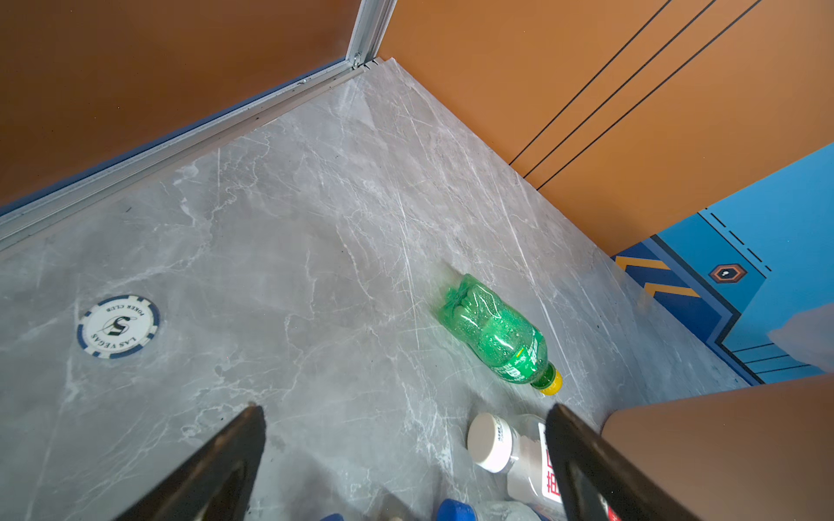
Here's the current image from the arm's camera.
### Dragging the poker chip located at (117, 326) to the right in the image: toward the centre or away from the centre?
toward the centre

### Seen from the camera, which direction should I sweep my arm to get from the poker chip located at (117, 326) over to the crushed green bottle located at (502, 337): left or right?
right

